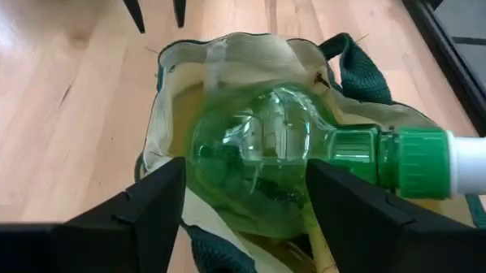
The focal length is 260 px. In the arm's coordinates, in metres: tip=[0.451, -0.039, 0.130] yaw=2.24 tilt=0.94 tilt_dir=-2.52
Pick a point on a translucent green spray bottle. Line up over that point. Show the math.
Translucent green spray bottle: at (259, 159)
Spot straight below the gripper: (243, 186)
Error right in the picture ~ 0.007 m
Error up in the picture ~ 0.011 m
Picture right, in the arm's axes = (cos(yaw), sin(yaw)) = (cos(2.24), sin(2.24)) = (-0.620, 0.784)
Picture up, in the arm's axes = (-sin(yaw), cos(yaw)) = (-0.784, -0.620)
Move = error right * picture right + error up * picture up = 0.007 * (-0.620, 0.784) + 0.011 * (-0.784, -0.620) = (-0.013, -0.001) m
Target = tip + move = (0.451, -0.039) + (-0.013, -0.001) = (0.438, -0.040) m
Length of the move = sqrt((-0.013)**2 + (-0.001)**2) = 0.013 m
Lined up before moving (within 0.02 m)? 0.013 < 0.02, so yes
